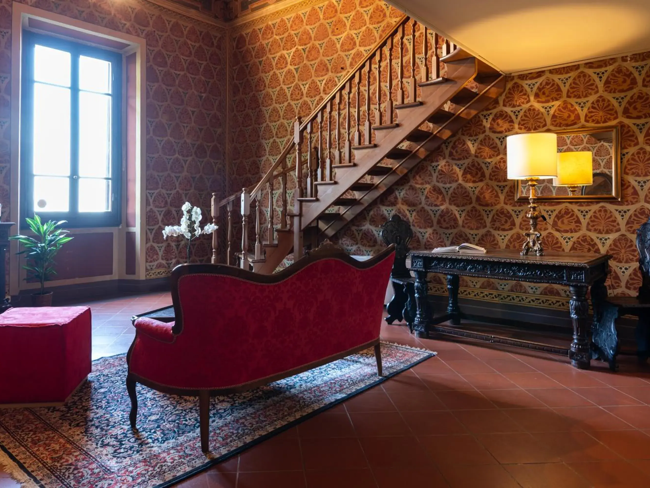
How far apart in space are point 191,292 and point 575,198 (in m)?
4.14

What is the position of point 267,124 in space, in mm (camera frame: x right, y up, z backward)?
(-916, 1888, -7558)

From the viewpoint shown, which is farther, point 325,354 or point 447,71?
point 447,71

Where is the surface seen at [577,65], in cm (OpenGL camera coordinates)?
(252, 178, -484)

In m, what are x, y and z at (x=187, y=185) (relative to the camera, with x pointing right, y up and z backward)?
(-2.20, 0.94, -7.61)

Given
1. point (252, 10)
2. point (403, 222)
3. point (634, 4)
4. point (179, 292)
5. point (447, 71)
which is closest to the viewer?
point (179, 292)

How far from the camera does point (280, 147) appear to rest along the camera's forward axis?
7368mm

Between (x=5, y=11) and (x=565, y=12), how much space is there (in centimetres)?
601

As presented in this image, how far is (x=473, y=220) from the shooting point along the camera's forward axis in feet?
18.2

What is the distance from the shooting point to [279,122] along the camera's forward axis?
24.3ft

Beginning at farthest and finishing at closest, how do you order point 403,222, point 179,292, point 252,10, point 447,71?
point 252,10 → point 403,222 → point 447,71 → point 179,292

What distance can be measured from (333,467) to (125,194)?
5986 millimetres

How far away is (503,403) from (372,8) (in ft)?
17.0

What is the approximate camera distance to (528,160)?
4.07m

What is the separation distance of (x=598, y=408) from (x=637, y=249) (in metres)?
2.22

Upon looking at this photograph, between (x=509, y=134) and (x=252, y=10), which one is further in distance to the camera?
(x=252, y=10)

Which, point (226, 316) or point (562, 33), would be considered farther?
point (562, 33)

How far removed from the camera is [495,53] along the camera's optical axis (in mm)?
4482

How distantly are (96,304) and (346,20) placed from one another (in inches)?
199

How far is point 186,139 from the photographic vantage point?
7565 millimetres

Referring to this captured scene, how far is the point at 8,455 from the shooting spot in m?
2.34

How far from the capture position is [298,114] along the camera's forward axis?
7.12 m

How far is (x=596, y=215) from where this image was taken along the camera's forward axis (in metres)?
4.80
